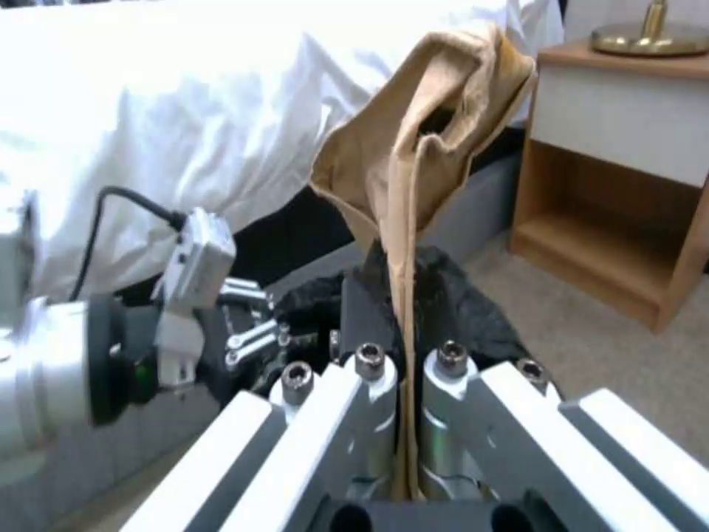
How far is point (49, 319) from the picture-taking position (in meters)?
0.234

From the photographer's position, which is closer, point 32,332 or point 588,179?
point 32,332

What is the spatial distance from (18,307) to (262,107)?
403 mm

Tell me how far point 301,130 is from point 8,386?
474 millimetres

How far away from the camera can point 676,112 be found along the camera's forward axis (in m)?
0.729

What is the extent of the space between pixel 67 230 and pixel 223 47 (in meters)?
0.274

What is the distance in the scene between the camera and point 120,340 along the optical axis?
9.91 inches

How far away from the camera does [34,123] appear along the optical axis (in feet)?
1.343

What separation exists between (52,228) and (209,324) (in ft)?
0.977

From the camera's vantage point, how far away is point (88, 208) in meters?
0.450

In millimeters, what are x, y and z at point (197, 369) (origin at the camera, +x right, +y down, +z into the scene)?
(-121, 58, 275)

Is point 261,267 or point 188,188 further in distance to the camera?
point 261,267

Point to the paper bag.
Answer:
(420, 140)

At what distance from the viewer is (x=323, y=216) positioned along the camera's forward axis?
0.773 meters

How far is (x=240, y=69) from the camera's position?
20.95 inches

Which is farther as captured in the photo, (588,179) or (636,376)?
(588,179)

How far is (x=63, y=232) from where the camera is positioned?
0.440 m

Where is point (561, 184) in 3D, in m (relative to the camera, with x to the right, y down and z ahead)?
(0.684, -0.210, 1.185)
